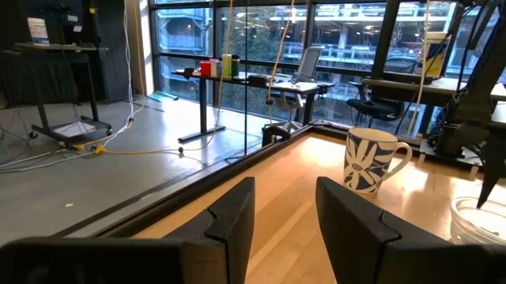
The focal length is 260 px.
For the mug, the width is 11.2 centimetres.
